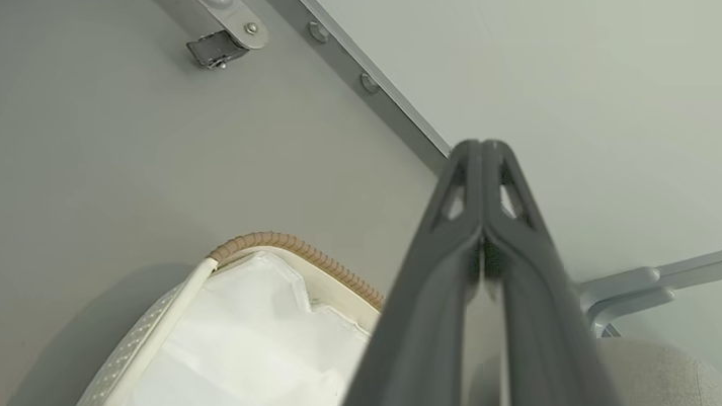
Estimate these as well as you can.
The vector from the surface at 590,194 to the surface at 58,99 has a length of 27 inches.
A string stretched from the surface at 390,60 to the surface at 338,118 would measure 5 inches.
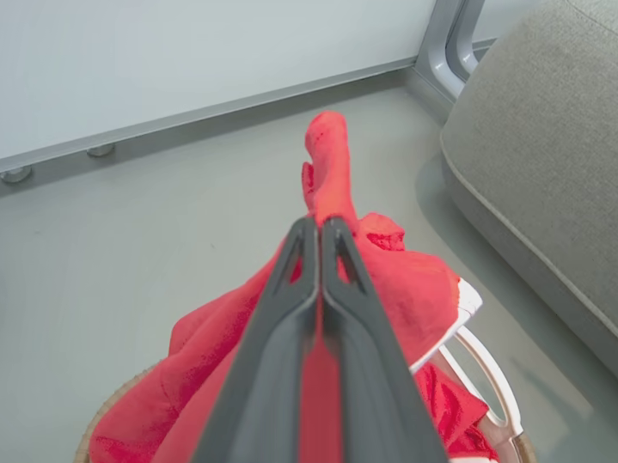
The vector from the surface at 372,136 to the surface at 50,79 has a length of 18 inches.
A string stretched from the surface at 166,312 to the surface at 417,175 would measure 17 inches.
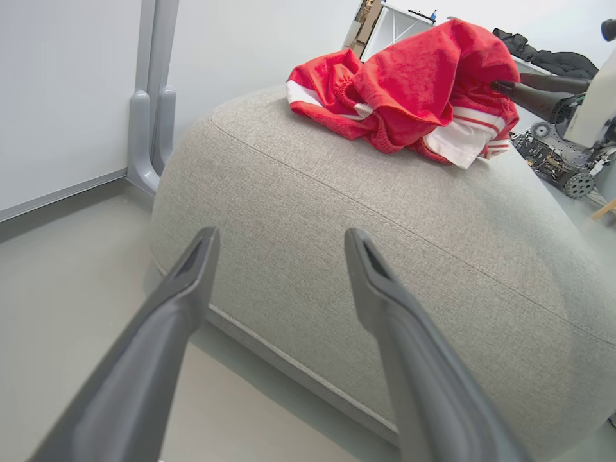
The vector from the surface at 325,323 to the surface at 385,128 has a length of 9 inches.
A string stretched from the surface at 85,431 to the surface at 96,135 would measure 23 inches.
